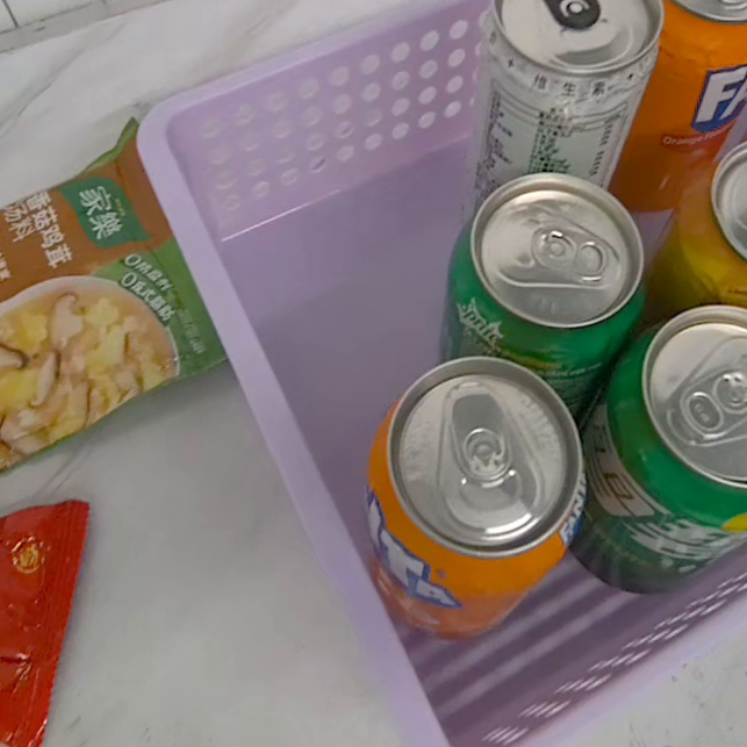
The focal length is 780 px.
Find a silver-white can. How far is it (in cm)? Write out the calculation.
Position in the image: (572, 23)
Opposite edges: (483, 71), (645, 84)
Size in the image = sqrt((645 - 483)^2 + (84 - 71)^2) = 163 px
True size: about 5.0 cm
Distance = focal length * true size / size in the image = 780 * 5.0 / 163 = 23.9 cm
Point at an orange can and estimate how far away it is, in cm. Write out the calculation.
Position in the image: (479, 449)
Opposite edges: (367, 497), (582, 497)
Size in the image = 582 - 367 = 215 px
True size: about 5.8 cm
Distance = focal length * true size / size in the image = 780 * 5.8 / 215 = 21.0 cm
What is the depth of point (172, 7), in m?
0.43
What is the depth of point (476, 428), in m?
0.21
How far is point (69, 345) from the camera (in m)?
0.34
